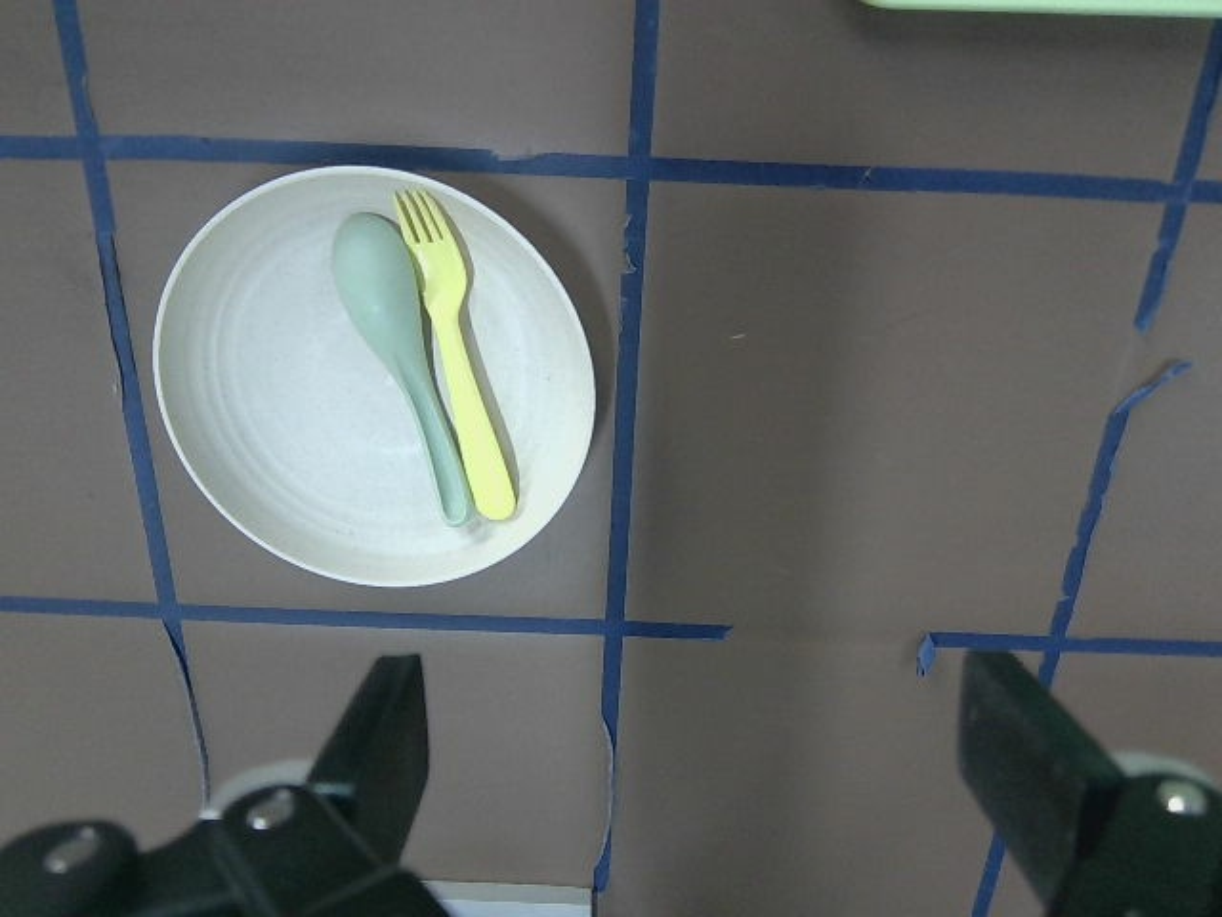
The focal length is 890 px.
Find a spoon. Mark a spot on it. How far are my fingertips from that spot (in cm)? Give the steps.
Where the fingertips would meet: at (691, 672), depth ≈ 15.9 cm
Spoon: at (403, 335), depth ≈ 40.1 cm
Ahead = object depth − fingertip depth = 40.1 − 15.9 = 24.2 cm
Right of the fingertips ≈ -11.2 cm
Down from the fingertips ≈ -9.3 cm
Straight-line distance = √(ahead² + right² + down²) = √(24.2² + (-11.2)² + (-9.3)²) = 28.2 cm
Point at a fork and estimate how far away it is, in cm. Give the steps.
Location: (461, 373)
Edge pixels: (420, 191), (505, 520)
Span in pixels = √((505 − 420)² + (520 − 191)²) = 340 px
True span ≈ 15.7 cm
Depth = focal length × true span / span in pixels = 890 × 15.7 / 340 = 41.1 cm
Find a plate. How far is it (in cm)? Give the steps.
Location: (270, 402)
Edge pixels: (214, 217), (532, 536)
Span in pixels = √((532 − 214)² + (536 − 217)²) = 450 px
True span ≈ 19.8 cm
Depth = focal length × true span / span in pixels = 890 × 19.8 / 450 = 39.2 cm
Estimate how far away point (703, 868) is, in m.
0.549
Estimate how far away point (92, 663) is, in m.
0.493
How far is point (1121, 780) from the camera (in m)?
0.107
